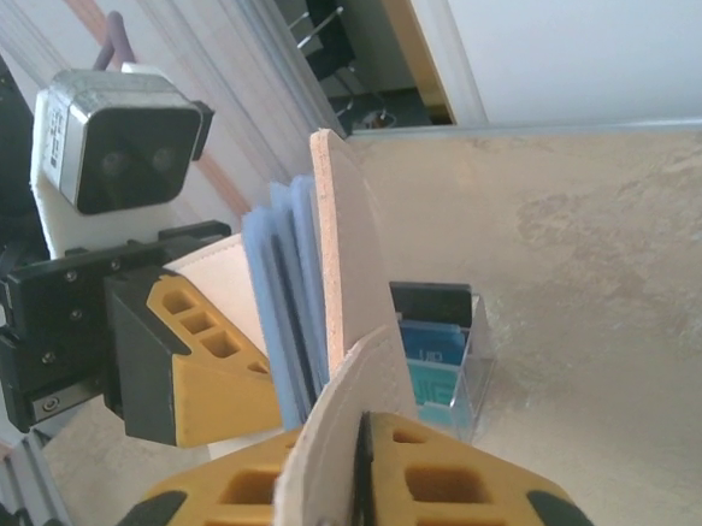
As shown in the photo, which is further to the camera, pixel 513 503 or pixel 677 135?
pixel 677 135

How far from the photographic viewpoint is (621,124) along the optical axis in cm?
57.3

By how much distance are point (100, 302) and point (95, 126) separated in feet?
0.213

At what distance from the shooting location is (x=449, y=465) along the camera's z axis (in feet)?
0.235

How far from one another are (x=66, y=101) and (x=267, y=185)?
77.2cm

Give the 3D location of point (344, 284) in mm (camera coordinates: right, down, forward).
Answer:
(-1, 5, 102)

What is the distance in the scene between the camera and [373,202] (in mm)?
710

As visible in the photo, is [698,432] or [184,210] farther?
[184,210]

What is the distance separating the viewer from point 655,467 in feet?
1.013

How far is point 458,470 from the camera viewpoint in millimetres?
72

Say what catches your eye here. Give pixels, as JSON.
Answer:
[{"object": "clear stand", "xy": [479, 342]}]

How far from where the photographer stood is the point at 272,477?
0.071 metres

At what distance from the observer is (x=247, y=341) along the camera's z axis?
6.35 inches

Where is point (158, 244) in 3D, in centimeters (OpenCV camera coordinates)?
(-7.7, -0.7, 19.0)

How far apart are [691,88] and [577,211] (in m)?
0.247

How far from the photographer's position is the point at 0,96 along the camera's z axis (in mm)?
195

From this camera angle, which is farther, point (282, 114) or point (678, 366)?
point (282, 114)

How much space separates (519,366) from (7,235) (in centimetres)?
37.3
